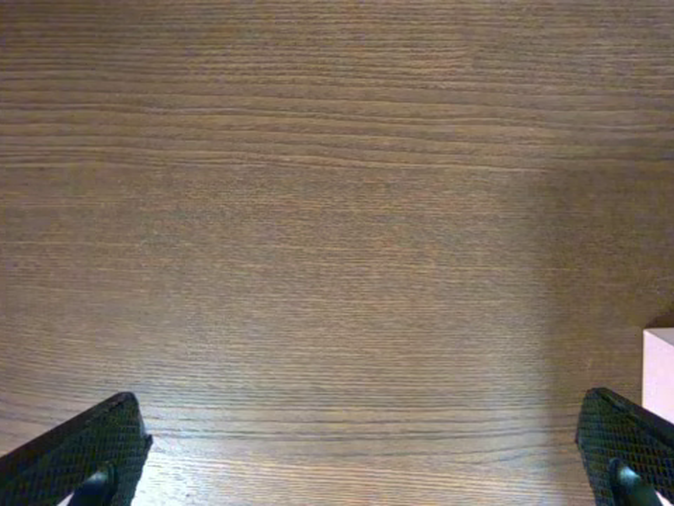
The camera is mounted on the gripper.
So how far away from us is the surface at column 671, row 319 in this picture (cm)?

24.0 centimeters

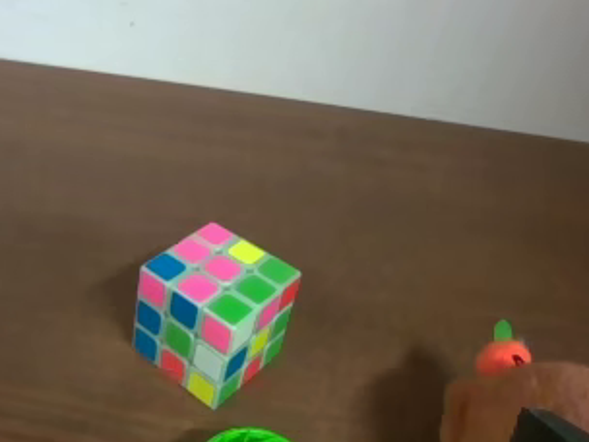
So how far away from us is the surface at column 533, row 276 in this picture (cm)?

45.7 centimeters

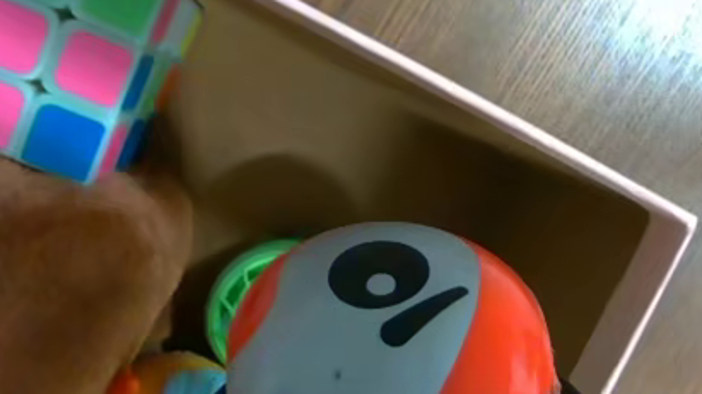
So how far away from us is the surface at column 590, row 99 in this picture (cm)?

21.2 centimeters

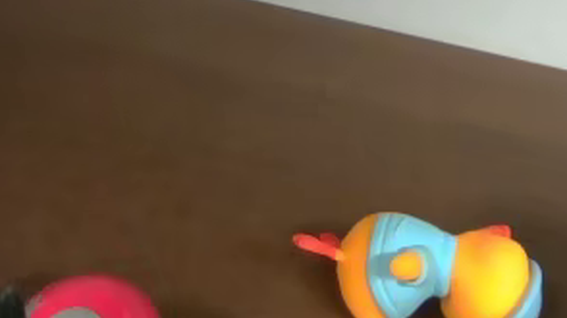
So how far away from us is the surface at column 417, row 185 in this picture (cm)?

41.2 centimeters

